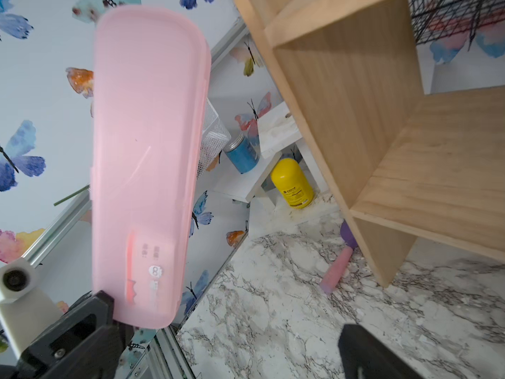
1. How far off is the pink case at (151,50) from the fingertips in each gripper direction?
Left 1.9 in, up 4.0 in, forward 4.1 in
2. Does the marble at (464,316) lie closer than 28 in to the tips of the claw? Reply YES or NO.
YES
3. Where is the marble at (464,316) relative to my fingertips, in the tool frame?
Right 13.3 in, down 7.6 in, forward 7.0 in
